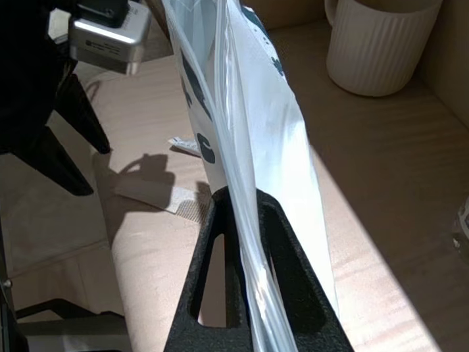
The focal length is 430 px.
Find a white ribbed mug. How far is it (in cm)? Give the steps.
Pixel: (381, 18)
Endpoints: (331, 36), (428, 36)
Size in the image = 428 - 331 = 97 px
Actual size ~ 8.7 cm
Depth = focal length * actual size / size in the image = 430 * 8.7 / 97 = 38.6 cm
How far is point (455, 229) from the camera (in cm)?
33.1
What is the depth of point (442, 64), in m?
0.412
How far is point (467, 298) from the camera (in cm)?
31.2
